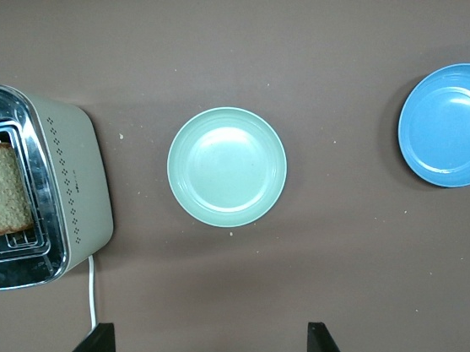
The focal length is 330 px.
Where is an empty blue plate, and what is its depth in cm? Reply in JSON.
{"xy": [453, 125], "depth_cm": 54.1}
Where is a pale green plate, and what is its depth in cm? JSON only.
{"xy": [226, 165], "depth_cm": 56.1}
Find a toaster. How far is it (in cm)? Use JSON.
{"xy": [75, 186], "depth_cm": 44.7}
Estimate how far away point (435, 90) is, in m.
0.533
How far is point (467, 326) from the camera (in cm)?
61.0
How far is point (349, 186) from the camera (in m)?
0.570
